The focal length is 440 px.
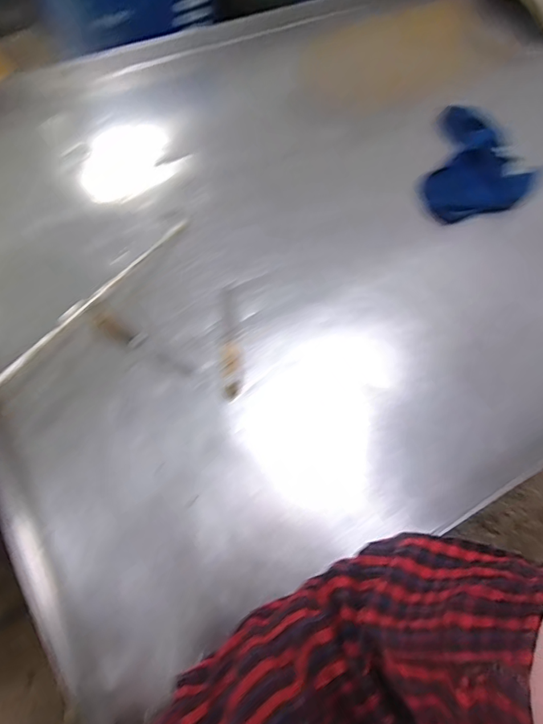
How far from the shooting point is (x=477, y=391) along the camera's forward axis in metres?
0.682

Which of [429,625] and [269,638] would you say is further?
[269,638]

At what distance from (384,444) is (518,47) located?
4.405 ft

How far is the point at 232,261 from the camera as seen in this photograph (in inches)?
29.69

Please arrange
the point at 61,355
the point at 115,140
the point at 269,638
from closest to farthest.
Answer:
the point at 269,638 → the point at 61,355 → the point at 115,140

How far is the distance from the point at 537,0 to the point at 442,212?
0.789 m

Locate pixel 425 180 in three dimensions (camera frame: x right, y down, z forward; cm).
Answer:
(29.4, -34.7, 89.5)

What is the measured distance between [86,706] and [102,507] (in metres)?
0.208

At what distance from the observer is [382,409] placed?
0.665m

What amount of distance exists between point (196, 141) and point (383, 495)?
2.896 ft

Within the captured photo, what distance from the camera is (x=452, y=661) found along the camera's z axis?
0.712 feet

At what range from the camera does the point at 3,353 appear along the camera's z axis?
677 millimetres

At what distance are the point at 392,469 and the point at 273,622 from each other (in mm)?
363

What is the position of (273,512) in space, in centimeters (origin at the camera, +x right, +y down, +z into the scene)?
(0.2, 19.5, 55.5)

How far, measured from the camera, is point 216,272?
734 mm

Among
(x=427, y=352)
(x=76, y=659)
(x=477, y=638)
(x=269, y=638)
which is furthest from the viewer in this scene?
(x=427, y=352)

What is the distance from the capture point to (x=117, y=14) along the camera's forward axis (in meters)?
1.260

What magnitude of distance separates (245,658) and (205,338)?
17.90 inches

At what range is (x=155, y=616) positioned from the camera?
1.594 ft

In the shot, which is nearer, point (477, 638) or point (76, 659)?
point (477, 638)

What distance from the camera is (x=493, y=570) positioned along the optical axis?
0.243m

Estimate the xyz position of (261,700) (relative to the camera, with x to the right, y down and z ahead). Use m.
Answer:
(-0.007, 0.219, 0.270)

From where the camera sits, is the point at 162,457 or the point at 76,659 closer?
the point at 76,659
